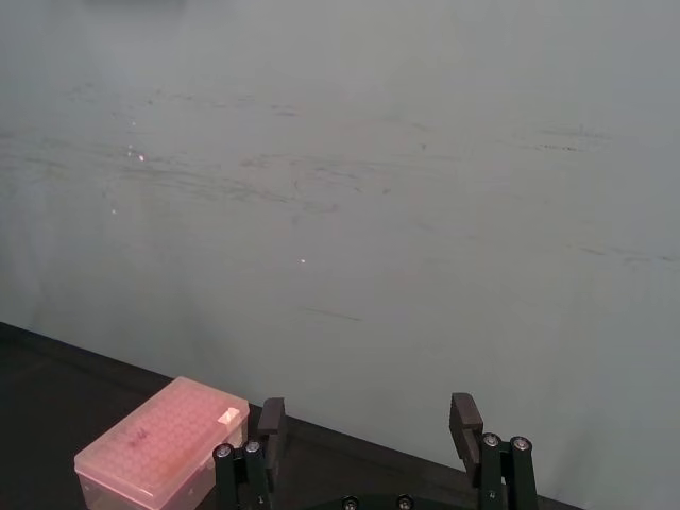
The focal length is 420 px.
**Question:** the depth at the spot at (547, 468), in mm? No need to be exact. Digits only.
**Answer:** 690

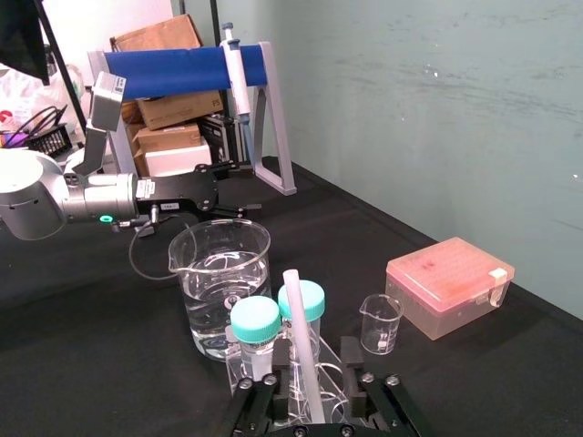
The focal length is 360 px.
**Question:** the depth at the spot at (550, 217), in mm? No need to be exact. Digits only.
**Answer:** 664

